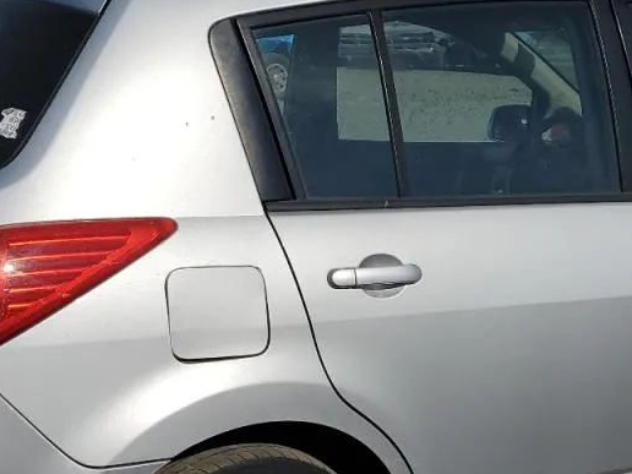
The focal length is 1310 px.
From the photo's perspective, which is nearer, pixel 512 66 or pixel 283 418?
pixel 283 418

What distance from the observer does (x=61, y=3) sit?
2.87 metres

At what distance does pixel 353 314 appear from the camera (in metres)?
2.77

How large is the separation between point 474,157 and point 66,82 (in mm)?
1013

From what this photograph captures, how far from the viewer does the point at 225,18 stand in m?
2.83

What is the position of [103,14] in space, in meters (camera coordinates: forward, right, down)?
(2.77, -0.43, -0.45)

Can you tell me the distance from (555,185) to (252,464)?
3.65ft

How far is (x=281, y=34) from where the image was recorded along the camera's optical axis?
9.53ft

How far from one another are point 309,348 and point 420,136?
637 mm

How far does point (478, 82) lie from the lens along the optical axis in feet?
10.9

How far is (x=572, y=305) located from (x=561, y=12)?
2.60 ft

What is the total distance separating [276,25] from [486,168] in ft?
2.11

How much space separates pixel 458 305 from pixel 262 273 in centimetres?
50

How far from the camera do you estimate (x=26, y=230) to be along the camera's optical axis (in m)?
2.50

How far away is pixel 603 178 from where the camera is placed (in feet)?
10.9

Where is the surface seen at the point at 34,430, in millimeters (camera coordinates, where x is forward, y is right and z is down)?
(2438, -522, 360)

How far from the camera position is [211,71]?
2775mm

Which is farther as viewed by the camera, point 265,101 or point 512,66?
point 512,66

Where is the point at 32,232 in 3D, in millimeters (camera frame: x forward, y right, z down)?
(2499, -531, -7)

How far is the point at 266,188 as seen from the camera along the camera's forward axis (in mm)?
2770

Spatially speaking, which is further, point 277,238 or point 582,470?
point 582,470
